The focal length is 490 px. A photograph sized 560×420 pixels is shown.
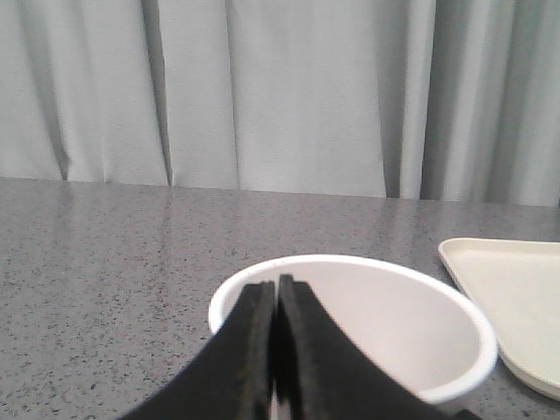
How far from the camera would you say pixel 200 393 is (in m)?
0.070

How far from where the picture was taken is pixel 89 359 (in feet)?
0.933

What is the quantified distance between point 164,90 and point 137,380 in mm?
420

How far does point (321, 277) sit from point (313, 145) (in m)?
0.420

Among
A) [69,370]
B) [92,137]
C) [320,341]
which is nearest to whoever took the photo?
[320,341]

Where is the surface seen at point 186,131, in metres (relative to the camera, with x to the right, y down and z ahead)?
(-0.117, -0.097, 0.612)

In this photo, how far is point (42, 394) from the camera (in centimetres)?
25.5

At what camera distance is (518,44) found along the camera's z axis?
0.604 metres

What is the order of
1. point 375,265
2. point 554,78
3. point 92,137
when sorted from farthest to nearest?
point 92,137
point 554,78
point 375,265

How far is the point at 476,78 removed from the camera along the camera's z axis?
0.594 metres

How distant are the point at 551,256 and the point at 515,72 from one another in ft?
0.903

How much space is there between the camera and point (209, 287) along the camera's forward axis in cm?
37.5

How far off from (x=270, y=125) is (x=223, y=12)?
144 millimetres

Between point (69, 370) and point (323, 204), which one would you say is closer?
point (69, 370)

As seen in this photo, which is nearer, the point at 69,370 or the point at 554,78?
the point at 69,370

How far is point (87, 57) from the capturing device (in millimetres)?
604

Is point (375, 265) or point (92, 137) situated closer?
point (375, 265)

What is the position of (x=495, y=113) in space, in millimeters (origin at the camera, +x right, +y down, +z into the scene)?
(275, -123, 635)

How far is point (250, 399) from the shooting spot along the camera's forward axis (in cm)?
7.0

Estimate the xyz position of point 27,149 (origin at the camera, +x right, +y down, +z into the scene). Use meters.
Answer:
(-0.326, -0.078, 0.640)

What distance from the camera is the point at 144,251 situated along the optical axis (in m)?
0.436

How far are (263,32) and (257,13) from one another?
2.3cm

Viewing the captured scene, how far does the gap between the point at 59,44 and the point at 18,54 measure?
49 millimetres
